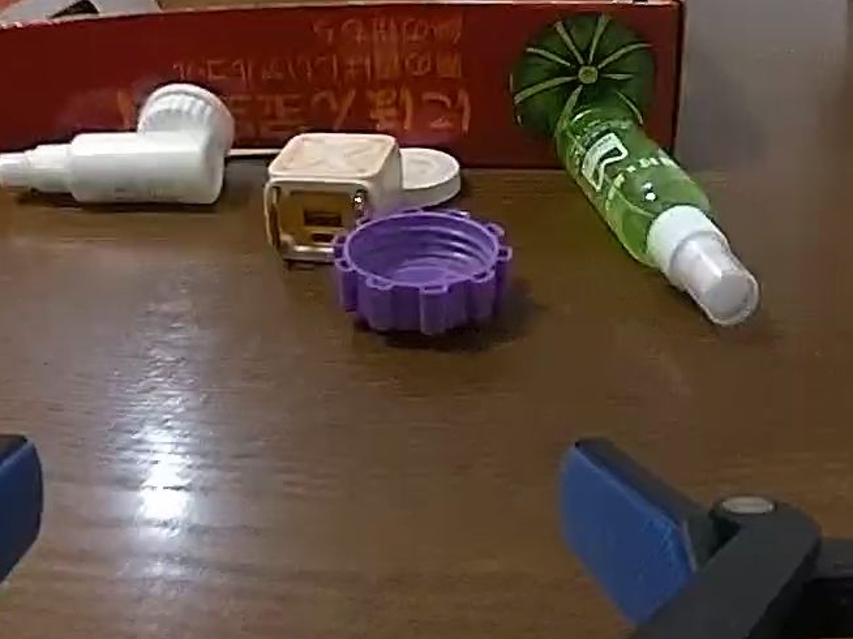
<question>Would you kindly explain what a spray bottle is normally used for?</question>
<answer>A spray bottle is normally used to spray liquid as a fine mist.</answer>
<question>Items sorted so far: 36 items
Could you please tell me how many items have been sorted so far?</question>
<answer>So far, 36 items have been sorted.</answer>
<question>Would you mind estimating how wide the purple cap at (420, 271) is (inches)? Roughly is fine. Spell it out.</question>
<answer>Two inches.</answer>
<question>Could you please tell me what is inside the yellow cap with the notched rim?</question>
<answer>The cap with the notched rim is actually purple, and it looks empty.</answer>
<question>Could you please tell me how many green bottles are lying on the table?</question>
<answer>There is one green bottle lying on the table.</answer>
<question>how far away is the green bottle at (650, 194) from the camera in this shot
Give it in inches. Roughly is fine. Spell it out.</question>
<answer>Twelve inches.</answer>
